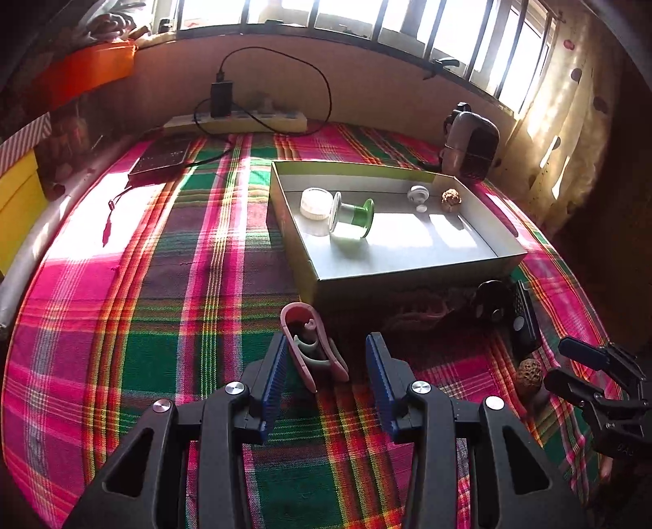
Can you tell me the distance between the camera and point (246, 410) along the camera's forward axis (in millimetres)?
70

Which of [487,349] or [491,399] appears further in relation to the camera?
[487,349]

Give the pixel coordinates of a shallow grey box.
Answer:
(416, 261)

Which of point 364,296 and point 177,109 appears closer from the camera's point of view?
point 364,296

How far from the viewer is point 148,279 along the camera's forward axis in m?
0.146

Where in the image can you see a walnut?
(452, 197)

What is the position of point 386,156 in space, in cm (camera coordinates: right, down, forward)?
(10.2, -20.4, 38.4)

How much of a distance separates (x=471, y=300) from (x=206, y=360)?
0.598 feet

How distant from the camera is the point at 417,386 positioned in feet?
0.251

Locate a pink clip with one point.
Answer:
(312, 346)

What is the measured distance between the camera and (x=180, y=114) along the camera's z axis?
37.9 centimetres

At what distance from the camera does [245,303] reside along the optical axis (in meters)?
0.151

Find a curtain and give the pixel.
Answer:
[571, 102]

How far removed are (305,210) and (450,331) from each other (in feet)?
0.503

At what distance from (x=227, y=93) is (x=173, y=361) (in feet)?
1.370

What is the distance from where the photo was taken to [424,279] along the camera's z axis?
0.158 m

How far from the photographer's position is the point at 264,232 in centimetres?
19.7

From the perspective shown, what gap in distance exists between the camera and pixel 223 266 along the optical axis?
166 mm

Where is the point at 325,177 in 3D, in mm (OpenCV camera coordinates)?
(0, -100, 239)

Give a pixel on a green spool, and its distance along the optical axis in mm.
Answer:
(353, 212), 193 mm

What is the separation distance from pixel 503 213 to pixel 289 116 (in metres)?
0.418

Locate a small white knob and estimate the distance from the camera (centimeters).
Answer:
(418,194), 25.9 centimeters

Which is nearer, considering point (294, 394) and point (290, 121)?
point (294, 394)
